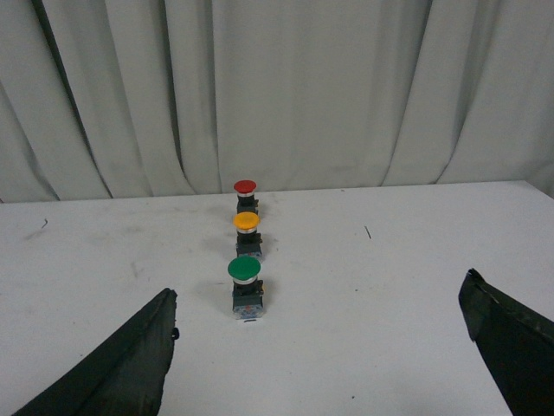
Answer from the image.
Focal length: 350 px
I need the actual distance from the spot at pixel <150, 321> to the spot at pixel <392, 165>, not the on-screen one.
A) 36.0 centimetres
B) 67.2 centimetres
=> B
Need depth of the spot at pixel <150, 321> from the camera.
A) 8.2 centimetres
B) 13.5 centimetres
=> A
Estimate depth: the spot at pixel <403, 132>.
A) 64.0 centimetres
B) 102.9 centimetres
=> A
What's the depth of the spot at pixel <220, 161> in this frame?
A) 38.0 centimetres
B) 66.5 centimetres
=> B
